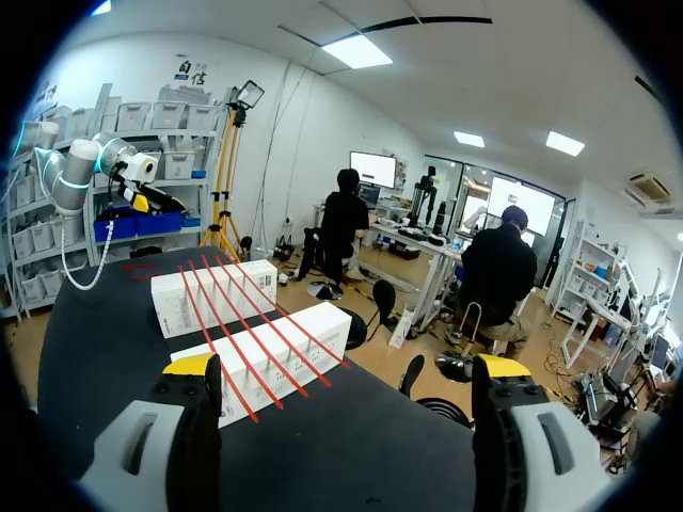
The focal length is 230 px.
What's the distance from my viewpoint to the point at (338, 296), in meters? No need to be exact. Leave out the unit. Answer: 2.18
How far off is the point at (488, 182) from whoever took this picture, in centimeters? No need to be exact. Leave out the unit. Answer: 464
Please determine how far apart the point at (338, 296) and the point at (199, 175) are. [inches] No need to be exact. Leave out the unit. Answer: 69
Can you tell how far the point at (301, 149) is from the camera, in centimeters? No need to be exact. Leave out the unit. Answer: 276
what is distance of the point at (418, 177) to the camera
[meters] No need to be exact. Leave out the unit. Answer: 5.69
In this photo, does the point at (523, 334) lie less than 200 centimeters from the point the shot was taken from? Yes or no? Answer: Yes
